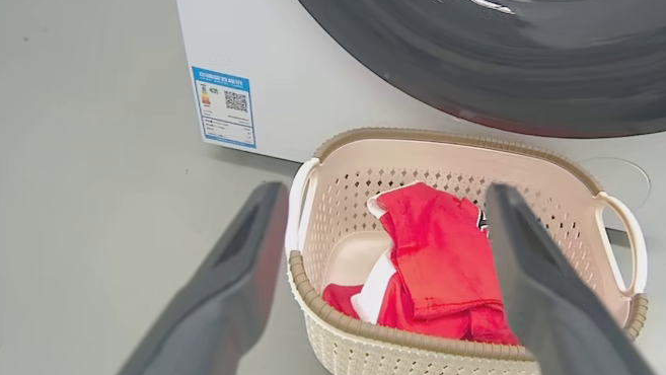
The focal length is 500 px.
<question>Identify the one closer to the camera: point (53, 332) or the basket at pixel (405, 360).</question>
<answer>The basket at pixel (405, 360).</answer>
